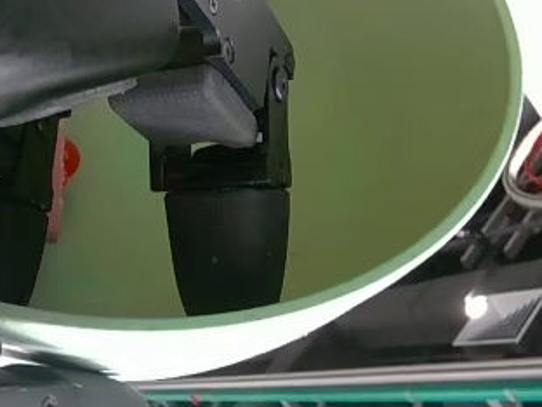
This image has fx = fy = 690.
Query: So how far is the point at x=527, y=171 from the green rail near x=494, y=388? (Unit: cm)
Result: about 252.5cm
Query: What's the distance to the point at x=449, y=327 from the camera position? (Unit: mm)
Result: about 4752mm
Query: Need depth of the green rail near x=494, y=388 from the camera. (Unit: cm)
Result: about 368.5cm
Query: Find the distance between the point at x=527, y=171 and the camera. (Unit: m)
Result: about 5.714m
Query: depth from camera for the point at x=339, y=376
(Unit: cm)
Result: about 463.5cm
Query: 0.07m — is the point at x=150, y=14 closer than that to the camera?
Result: no
